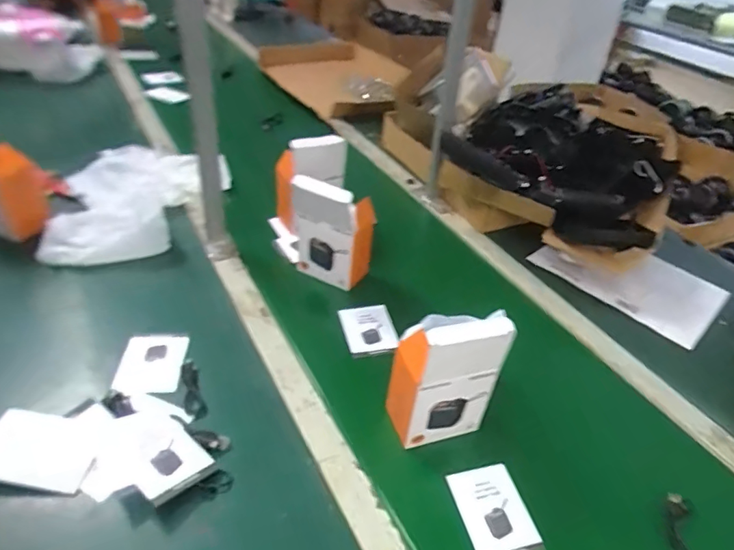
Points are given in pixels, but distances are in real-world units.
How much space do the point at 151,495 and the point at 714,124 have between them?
8.424ft

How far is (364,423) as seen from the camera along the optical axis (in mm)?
778

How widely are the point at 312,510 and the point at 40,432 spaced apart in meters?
0.285

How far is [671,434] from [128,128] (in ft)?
4.612

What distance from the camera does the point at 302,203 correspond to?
0.751 m

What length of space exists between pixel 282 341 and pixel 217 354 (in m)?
0.086

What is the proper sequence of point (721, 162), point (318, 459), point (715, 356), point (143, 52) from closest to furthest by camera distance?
1. point (318, 459)
2. point (715, 356)
3. point (143, 52)
4. point (721, 162)

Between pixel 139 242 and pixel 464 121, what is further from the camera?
pixel 464 121

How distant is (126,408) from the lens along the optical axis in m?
0.581

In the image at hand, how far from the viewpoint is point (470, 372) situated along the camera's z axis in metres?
0.530

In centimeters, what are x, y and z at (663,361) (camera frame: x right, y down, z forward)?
(44.3, 12.8, 73.1)

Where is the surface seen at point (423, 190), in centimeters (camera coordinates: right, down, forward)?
(12.1, -17.9, 107.3)

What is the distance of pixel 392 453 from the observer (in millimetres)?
738

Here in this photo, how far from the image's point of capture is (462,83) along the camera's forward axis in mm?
985

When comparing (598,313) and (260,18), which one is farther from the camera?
(260,18)

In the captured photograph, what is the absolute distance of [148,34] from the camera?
5.186 feet

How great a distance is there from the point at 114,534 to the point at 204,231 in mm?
522

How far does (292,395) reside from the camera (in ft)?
2.023

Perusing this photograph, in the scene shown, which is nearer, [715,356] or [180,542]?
[180,542]

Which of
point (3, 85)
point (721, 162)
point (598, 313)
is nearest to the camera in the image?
point (598, 313)

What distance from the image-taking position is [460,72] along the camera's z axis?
0.945m

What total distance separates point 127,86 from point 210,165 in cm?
53.9

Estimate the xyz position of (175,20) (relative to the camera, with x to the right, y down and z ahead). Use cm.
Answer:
(-71.7, -96.4, 196.7)
